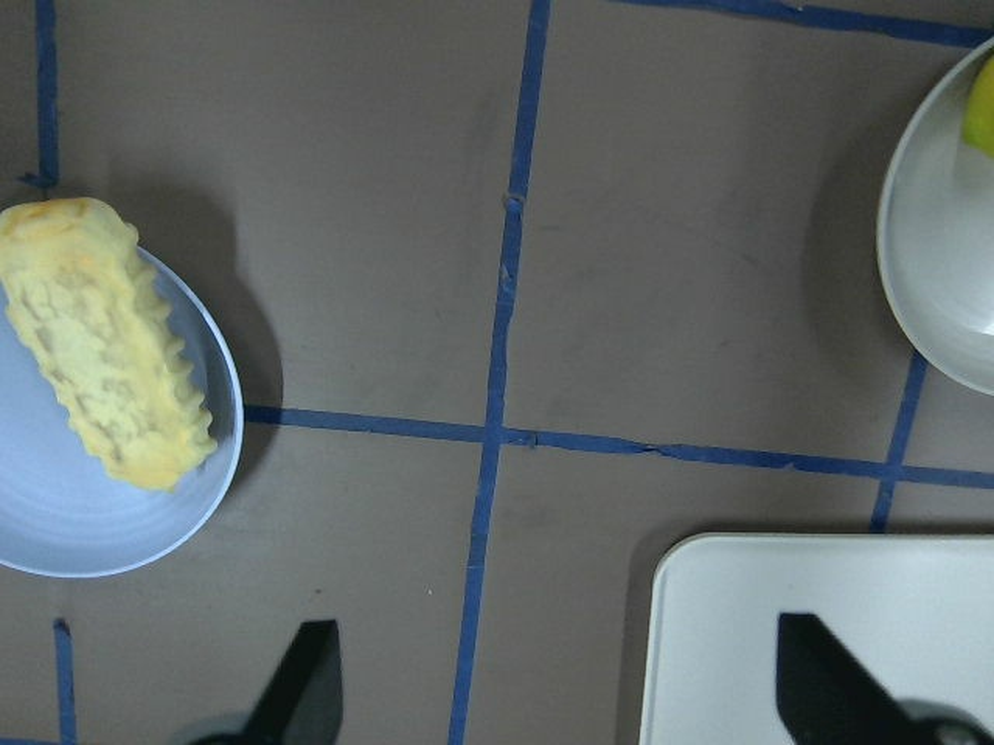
Am I, at my fingertips, closer than 0.3 metres to the plate seen at [78, 530]? Yes or no?
Answer:
No.
